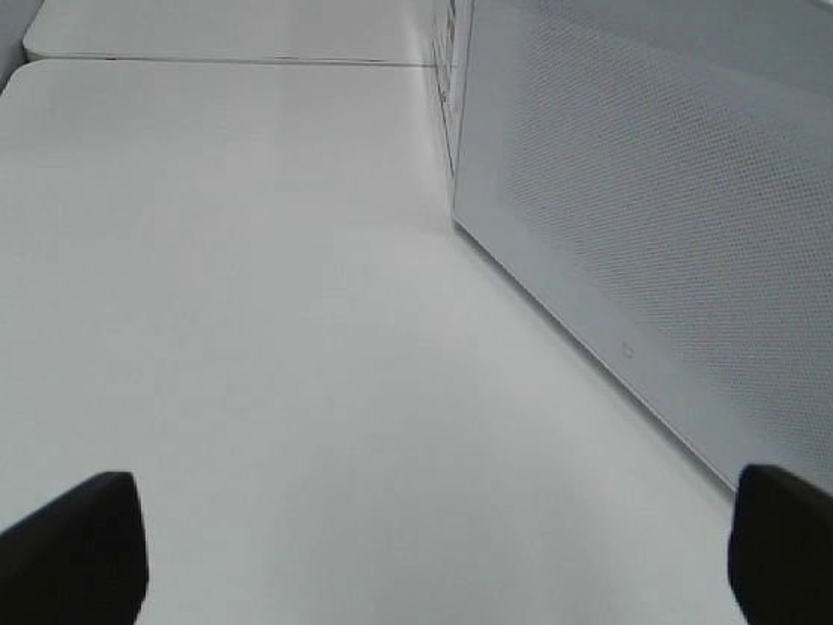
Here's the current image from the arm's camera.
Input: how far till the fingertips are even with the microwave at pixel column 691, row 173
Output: Approx. 240 mm
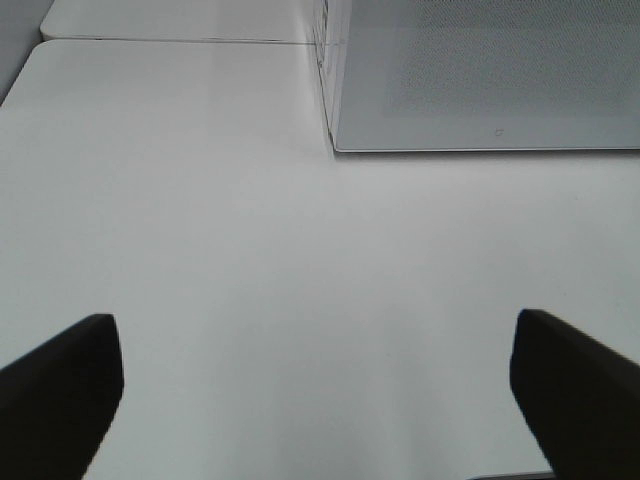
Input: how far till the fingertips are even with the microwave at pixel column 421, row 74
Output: Approx. 382 mm
